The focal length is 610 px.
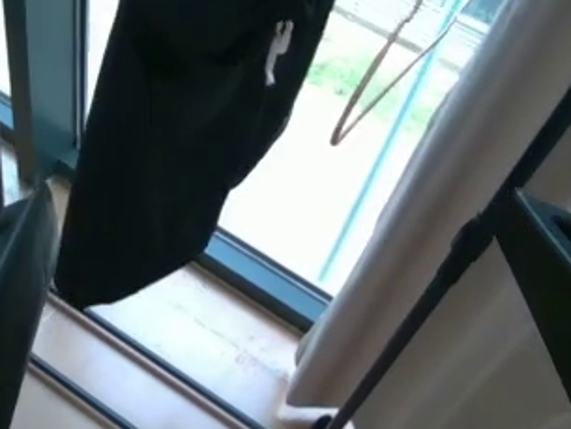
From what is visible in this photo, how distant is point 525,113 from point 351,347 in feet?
1.760

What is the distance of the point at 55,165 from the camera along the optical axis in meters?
1.559

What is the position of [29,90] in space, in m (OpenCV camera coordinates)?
(-0.562, -0.271, 1.289)

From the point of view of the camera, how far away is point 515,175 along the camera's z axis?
57.6cm

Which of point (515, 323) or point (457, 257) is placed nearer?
point (457, 257)

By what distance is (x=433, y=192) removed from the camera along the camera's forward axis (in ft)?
2.729

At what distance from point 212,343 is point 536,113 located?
0.906 meters

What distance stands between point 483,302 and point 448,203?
174 millimetres

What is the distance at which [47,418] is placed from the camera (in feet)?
3.818

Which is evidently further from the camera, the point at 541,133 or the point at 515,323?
the point at 515,323

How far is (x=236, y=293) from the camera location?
1.502m

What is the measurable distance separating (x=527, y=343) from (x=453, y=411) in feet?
0.764

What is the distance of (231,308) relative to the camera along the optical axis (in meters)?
1.469

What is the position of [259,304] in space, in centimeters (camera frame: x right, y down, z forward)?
(-6.6, 22.4, 149.5)

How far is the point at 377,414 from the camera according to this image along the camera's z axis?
3.780 feet

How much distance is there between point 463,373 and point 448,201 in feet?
1.099

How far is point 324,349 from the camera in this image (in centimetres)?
111.6

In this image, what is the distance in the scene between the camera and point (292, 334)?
1.460m

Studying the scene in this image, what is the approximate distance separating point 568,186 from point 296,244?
0.881 m

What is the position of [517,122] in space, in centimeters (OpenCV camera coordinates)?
(26.9, -10.6, 73.2)
